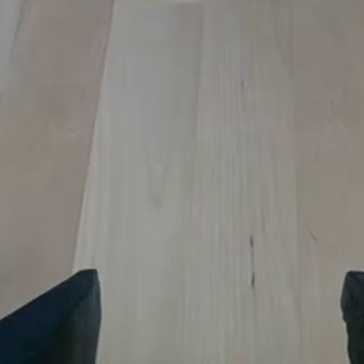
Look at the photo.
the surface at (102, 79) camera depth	0.258 m
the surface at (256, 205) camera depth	0.231 m
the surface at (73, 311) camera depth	0.083 m
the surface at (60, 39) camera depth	0.268 m
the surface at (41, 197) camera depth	0.228 m
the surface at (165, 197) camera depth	0.231 m
